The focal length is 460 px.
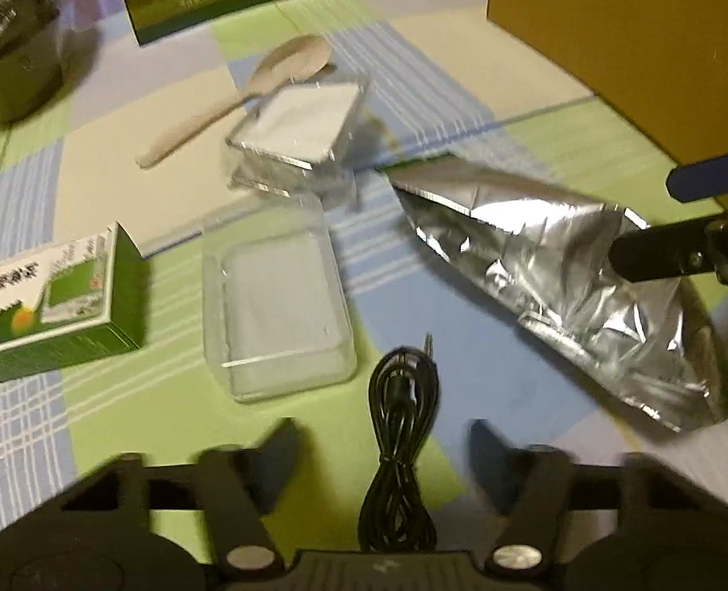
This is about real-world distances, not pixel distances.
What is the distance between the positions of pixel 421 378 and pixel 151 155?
0.223 m

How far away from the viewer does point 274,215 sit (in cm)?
23.2

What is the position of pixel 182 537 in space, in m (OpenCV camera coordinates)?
(-0.069, 0.088, 0.142)

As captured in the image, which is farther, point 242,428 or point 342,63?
point 342,63

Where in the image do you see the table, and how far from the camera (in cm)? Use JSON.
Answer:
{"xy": [516, 83], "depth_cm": 29.8}

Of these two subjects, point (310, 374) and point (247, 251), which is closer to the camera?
point (310, 374)

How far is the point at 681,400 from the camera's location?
13.1 cm

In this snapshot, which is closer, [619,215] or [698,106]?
[619,215]

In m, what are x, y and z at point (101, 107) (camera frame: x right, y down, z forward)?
(-0.217, -0.157, 0.307)

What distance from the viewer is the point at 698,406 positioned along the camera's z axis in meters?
0.128

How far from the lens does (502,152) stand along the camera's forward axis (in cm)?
25.6

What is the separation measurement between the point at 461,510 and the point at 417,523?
0.081 feet

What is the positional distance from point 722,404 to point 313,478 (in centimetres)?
15.8

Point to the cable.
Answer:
(400, 448)

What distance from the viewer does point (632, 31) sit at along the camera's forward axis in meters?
0.230

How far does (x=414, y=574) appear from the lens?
5.6 cm

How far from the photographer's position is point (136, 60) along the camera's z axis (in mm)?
347

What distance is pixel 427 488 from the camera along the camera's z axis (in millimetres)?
155

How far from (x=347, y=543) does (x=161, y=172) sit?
0.232 meters
